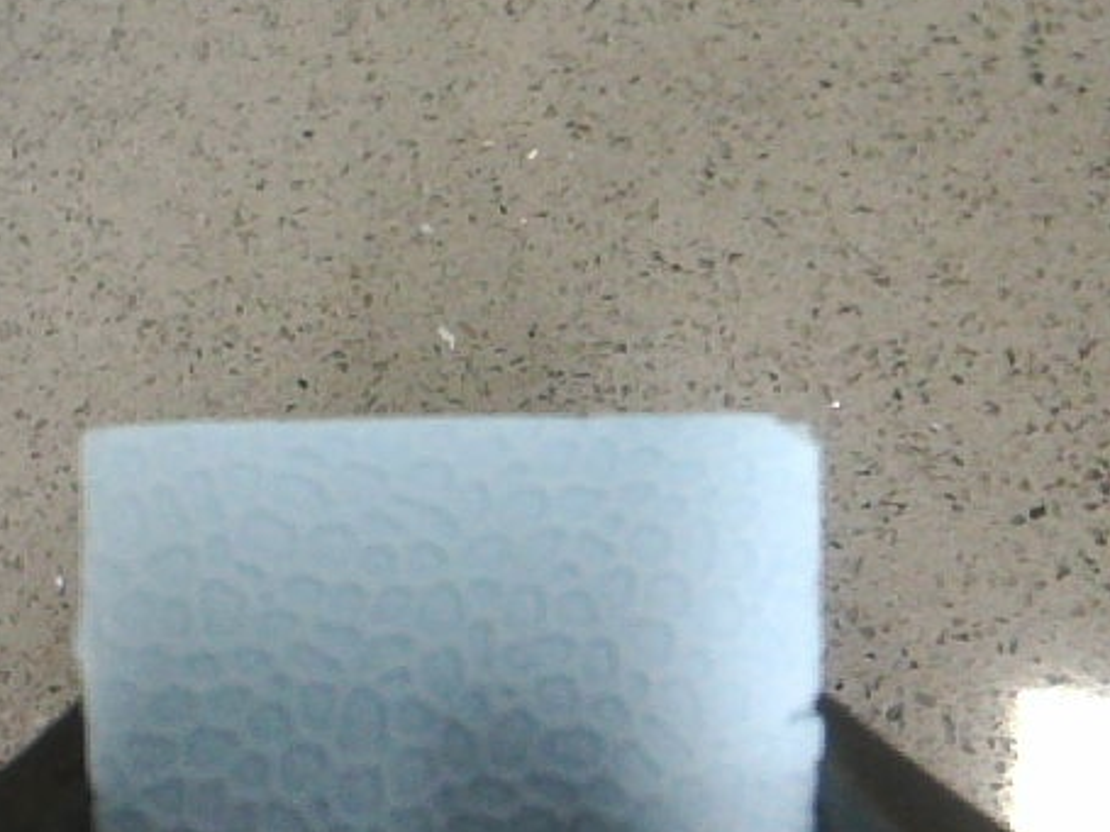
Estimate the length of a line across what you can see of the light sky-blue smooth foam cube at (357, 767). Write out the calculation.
True size ≈ 5.7 cm
Edges: (92, 770), (817, 763)
Apparent size = √((817 - 92)² + (770 - 763)²) = 725 px
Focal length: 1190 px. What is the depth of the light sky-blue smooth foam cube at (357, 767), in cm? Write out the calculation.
Depth = focal length × true size / apparent size = 1190 × 5.7 / 725 = 9.4 cm
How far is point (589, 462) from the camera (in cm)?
9.4
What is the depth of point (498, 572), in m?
0.093
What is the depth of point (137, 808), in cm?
9.2
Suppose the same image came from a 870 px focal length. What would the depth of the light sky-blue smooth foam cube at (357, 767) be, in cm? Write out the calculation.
Depth = focal length × true size / apparent size = 870 × 5.7 / 725 = 6.8 cm
